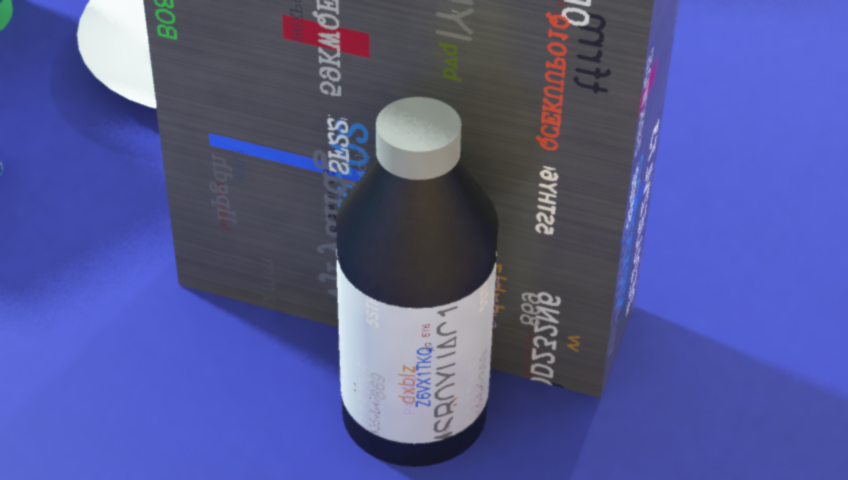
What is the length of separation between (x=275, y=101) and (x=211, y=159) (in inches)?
1.95

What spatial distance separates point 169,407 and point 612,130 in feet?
0.737

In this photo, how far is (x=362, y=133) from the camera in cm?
63.9

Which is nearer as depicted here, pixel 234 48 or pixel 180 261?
pixel 234 48

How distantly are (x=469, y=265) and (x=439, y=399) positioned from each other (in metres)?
0.069

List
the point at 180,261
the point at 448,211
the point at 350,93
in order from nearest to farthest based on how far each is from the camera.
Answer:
the point at 448,211
the point at 350,93
the point at 180,261

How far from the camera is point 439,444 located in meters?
0.659

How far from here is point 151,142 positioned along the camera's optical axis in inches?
31.88

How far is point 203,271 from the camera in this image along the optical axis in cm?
72.6

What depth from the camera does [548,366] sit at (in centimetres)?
69.1

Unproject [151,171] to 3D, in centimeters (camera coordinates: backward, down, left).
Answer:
(-79.4, -3.3, 13.1)

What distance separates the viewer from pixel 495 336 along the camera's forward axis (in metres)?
0.690

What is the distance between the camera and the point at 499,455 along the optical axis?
26.43 inches

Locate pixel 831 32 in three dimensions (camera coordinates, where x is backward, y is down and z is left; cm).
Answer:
(-88.2, -11.1, -21.7)

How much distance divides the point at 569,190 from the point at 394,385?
100 mm

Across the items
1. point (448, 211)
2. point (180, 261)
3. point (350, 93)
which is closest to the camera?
point (448, 211)

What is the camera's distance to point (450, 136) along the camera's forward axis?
0.577 m

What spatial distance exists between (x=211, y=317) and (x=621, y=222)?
0.656ft

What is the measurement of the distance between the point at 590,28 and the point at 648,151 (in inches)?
3.45

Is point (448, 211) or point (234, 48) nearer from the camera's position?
point (448, 211)

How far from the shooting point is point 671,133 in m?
0.820

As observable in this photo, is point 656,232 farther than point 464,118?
Yes

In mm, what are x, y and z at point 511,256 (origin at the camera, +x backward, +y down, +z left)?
(-656, 7, -35)
